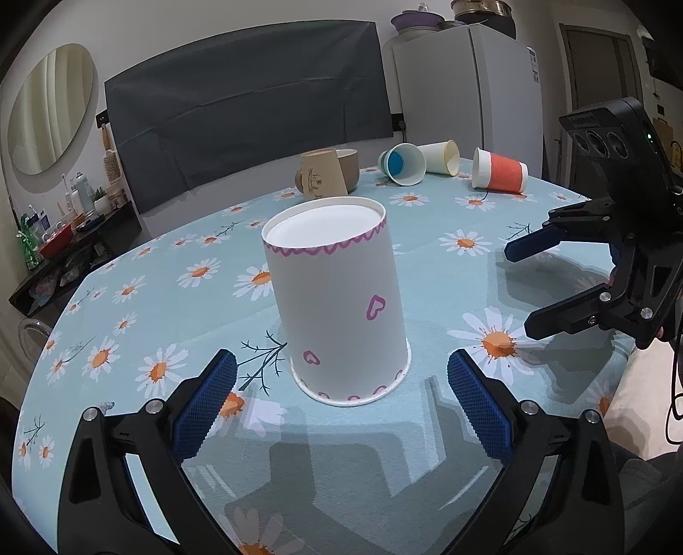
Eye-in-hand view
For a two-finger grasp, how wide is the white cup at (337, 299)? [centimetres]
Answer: 5.5 centimetres
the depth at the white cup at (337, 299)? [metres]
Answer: 0.099 metres
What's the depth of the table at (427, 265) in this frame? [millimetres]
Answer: 224 millimetres
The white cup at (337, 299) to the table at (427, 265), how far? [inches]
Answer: 5.9 inches
